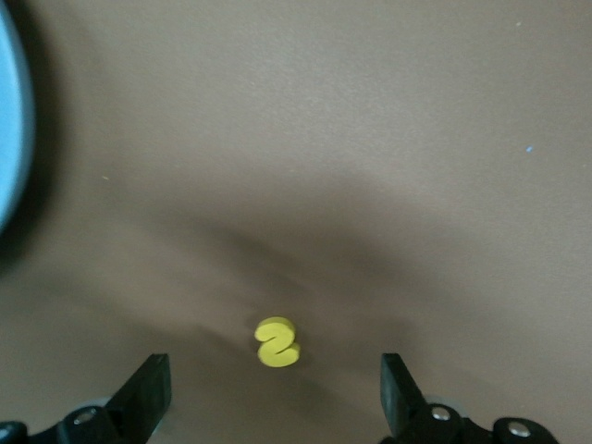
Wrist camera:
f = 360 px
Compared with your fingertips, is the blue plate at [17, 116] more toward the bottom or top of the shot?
top

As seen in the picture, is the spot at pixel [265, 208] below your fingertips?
no

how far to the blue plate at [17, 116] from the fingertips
around 0.154 m

